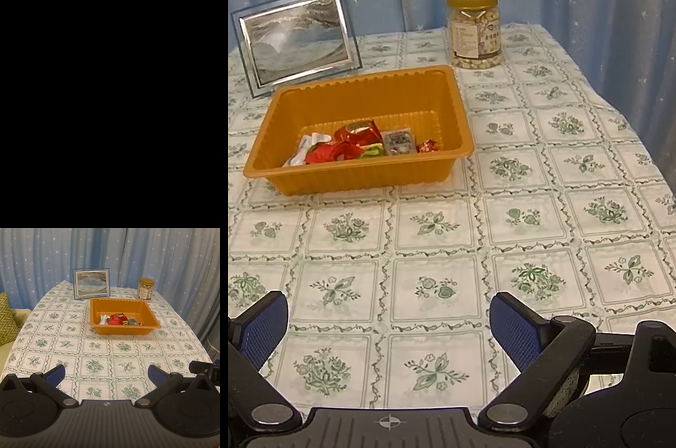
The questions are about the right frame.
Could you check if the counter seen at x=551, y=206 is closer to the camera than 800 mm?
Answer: Yes.
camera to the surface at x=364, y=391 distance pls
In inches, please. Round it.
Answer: 12 in.
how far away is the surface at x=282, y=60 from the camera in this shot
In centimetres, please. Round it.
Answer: 64 cm.
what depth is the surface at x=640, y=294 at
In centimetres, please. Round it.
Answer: 36 cm.
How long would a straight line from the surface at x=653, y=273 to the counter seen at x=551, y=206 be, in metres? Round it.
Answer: 0.14 m.
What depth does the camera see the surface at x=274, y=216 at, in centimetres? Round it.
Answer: 46 cm.
